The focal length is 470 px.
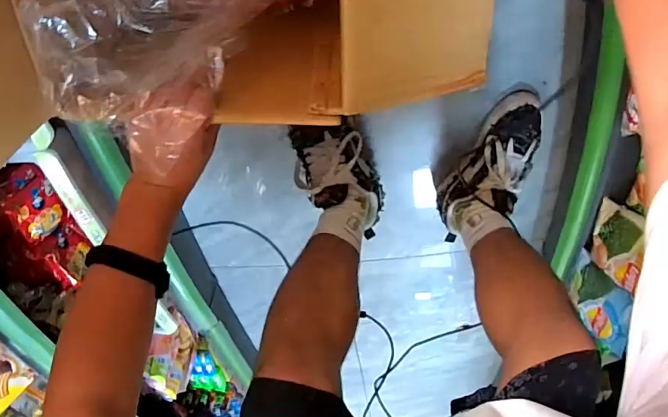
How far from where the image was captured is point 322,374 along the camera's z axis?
478 millimetres

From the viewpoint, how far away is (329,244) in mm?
677

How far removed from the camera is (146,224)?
16.38 inches

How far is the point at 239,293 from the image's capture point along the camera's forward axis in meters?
1.211

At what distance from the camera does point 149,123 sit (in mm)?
365

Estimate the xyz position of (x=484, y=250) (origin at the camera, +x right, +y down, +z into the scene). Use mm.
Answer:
(222, 68, 663)

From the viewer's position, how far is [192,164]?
17.36 inches

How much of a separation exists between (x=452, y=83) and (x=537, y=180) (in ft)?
1.676

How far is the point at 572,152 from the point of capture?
31.99 inches

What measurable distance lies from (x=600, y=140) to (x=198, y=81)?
0.583m

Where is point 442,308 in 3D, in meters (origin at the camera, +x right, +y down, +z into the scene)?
(0.297, 0.277, 1.219)

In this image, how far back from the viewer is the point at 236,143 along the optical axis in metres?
1.731

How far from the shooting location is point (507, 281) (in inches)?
21.71

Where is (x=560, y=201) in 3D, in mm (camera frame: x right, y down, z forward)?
(484, 6, 908)
